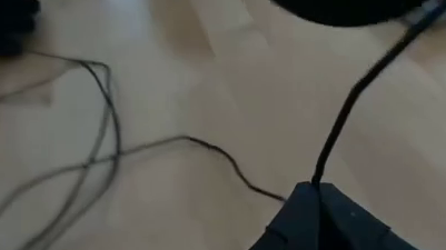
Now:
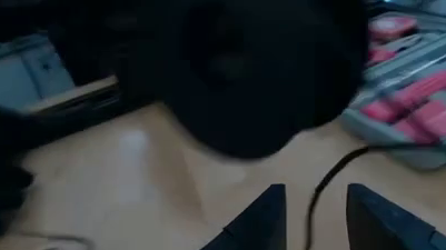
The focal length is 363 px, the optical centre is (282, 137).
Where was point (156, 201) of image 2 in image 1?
[166, 36]
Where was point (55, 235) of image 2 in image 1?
[71, 58]
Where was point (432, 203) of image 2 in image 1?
[418, 56]
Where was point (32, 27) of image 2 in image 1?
moved
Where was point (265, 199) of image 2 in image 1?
on the gripper
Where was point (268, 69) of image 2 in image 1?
moved
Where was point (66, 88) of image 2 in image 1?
out of view
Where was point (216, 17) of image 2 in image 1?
moved
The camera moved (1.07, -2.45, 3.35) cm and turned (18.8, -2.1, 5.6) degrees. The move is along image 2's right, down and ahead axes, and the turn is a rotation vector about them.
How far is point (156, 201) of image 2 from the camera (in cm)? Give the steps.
Same point in image 1: (166, 36)
Lens distortion: small
With the camera's turn undone = (166, 36) rotated by (-18.8, 2.1, -5.6) degrees = (181, 168)
Shift in y = 168 - 201 = -33 px
Pixels from centre = 168 - 137 = 31 px
Depth = (focal length * move down - pixels from centre * move ahead) / shift = (363 * (-2.45) - 31 * 3.35) / (-33) = (-889.35 - 103.85) / (-33) = -993.2 / (-33) = 30.1 cm
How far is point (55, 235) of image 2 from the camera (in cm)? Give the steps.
Same point in image 1: (71, 58)
Lens distortion: small
With the camera's turn undone = (71, 58) rotated by (-18.8, 2.1, -5.6) degrees = (89, 198)
Shift in y = 198 - 235 = -37 px
Pixels from centre = 198 - 137 = 61 px
Depth = (focal length * move down - pixels from centre * move ahead) / shift = (363 * (-2.45) - 61 * 3.35) / (-37) = (-889.35 - 204.35) / (-37) = -1093.7 / (-37) = 29.6 cm
